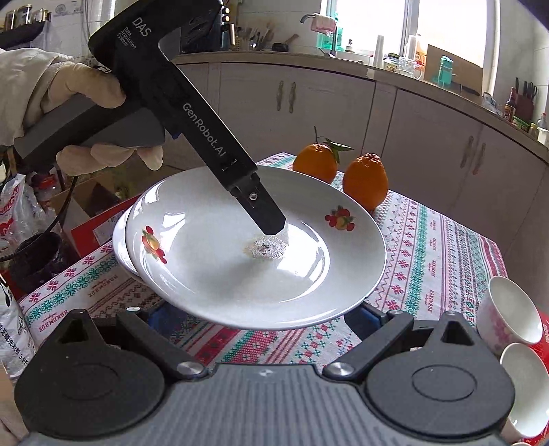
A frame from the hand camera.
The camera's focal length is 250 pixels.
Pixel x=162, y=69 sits 11 centimeters from the camera.
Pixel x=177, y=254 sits 16 centimeters from the camera.
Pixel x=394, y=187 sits 101 centimeters from the camera.
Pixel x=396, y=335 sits 7 centimeters from the camera.
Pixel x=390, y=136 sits 90 centimeters from the camera.
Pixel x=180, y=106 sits 12 centimeters from the camera.
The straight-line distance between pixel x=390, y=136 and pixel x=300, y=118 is 41 centimeters.
